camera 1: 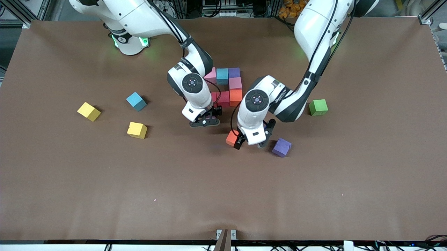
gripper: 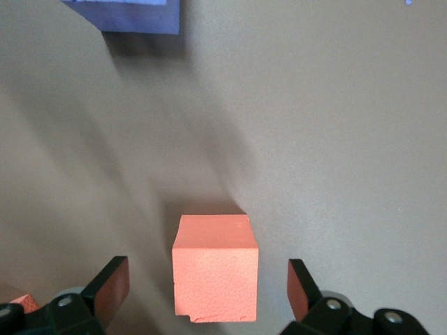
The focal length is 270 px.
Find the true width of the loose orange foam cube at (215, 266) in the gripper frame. roughly 59 millimetres
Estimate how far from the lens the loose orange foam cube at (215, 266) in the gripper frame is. roughly 186 millimetres
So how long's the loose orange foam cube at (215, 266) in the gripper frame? roughly 82 millimetres
